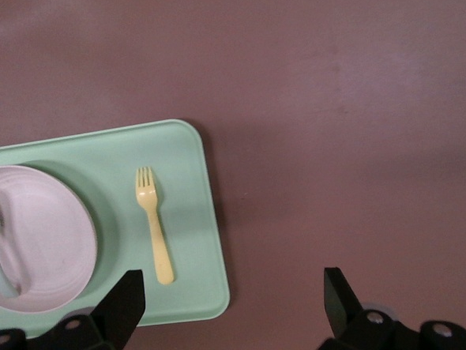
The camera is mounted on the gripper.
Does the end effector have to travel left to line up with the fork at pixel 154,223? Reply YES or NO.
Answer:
YES.
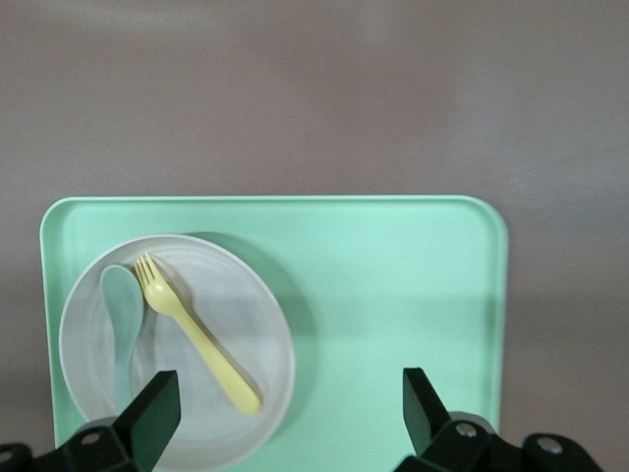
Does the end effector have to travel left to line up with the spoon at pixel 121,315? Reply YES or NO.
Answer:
YES.
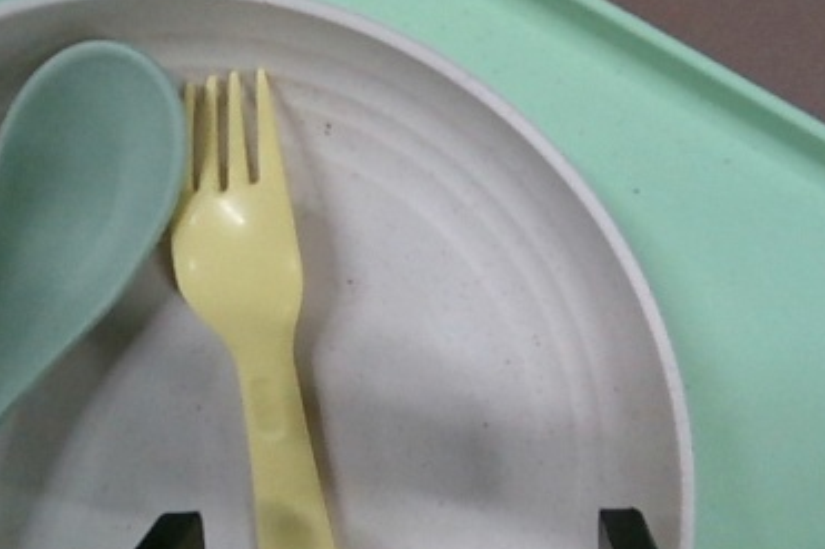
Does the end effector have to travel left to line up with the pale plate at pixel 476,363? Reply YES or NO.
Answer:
NO.
